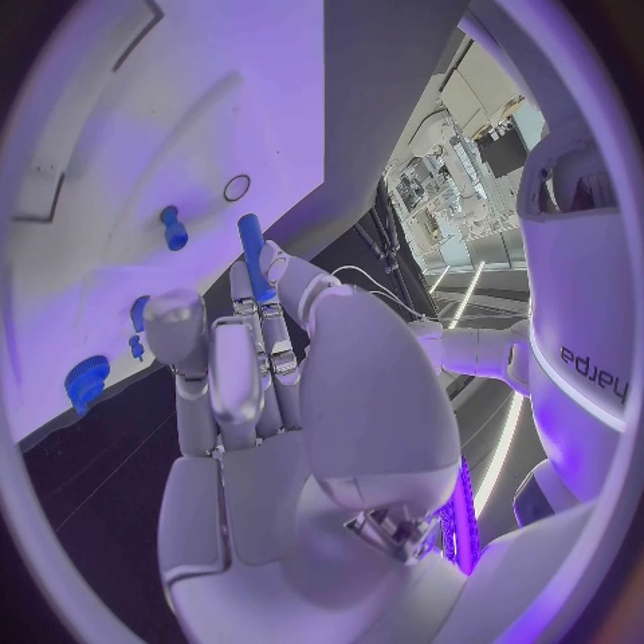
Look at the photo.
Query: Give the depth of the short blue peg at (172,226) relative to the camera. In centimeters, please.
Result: 8.1 centimeters
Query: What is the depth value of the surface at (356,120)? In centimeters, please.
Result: 12.9 centimeters
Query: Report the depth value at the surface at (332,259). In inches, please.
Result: 25.2 inches
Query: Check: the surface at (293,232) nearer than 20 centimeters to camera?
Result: No
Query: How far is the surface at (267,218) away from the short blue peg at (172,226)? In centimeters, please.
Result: 12.3 centimeters
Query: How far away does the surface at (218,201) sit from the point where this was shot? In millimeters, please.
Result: 111 millimeters
